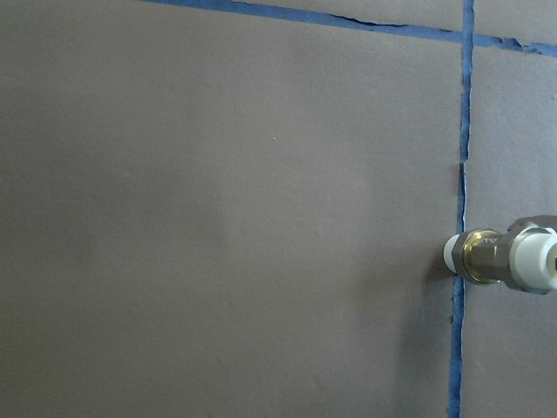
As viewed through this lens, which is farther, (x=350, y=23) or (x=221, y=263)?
(x=350, y=23)

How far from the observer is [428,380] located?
31.3 centimetres

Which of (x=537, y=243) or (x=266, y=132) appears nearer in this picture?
(x=537, y=243)

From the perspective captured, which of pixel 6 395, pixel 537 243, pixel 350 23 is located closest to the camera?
pixel 537 243

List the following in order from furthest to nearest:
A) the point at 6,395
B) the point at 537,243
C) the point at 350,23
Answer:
the point at 350,23, the point at 6,395, the point at 537,243

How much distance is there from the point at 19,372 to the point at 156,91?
0.221m

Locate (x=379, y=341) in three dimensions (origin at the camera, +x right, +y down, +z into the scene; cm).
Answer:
(7.8, 10.0, 31.1)

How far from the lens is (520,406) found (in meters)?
0.321

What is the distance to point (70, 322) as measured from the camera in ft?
0.935

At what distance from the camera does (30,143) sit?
0.950 feet

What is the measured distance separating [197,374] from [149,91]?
21.1cm

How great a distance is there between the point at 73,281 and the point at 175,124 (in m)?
0.135

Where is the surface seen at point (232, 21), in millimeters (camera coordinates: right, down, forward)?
(-36, -147, 313)

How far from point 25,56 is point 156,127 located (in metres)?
0.106

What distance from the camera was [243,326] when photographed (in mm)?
299

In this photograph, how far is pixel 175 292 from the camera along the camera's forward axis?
0.295 metres

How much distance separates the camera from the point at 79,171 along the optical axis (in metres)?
0.292

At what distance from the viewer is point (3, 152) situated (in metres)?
0.287

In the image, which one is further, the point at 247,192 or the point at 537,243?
the point at 247,192

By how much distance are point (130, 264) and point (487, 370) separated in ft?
0.943

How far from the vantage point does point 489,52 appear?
0.339 metres

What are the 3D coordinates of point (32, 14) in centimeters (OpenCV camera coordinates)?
(-18.1, -14.5, 29.5)

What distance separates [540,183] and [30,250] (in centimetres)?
39.9
